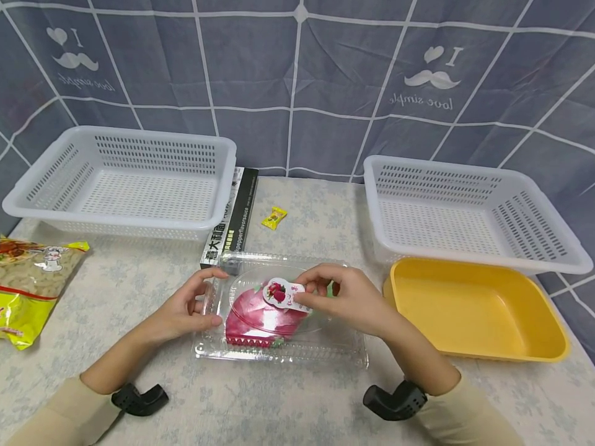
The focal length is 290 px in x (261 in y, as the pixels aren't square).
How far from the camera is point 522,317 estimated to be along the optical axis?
0.529 metres

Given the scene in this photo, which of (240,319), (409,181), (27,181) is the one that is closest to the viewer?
(240,319)

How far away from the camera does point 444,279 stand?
0.545 meters

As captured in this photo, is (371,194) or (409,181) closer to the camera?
(371,194)

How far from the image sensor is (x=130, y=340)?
13.48 inches

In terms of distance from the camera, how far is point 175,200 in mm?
597

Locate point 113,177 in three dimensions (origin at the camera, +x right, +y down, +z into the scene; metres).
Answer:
(-0.406, -0.112, 0.605)

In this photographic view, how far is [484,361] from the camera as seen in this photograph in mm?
480

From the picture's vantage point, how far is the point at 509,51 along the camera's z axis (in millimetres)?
482

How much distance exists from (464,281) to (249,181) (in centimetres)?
45.3

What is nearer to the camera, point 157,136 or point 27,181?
point 27,181

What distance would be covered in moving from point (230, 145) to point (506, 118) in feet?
1.732

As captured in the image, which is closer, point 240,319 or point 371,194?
point 240,319

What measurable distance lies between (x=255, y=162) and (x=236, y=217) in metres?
0.187

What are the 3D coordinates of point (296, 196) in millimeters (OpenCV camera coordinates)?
(-3, -65, 661)

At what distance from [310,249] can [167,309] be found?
11.47 inches

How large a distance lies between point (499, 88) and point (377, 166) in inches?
9.30

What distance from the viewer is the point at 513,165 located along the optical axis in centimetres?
66.0

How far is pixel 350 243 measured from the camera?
0.597 metres

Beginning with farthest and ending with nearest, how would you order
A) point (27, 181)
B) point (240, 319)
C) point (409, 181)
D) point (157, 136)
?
point (409, 181) → point (157, 136) → point (27, 181) → point (240, 319)

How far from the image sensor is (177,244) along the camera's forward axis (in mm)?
534

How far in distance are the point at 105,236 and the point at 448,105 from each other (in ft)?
2.231

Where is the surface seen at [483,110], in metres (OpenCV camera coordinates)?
(0.335, -0.227, 0.570)
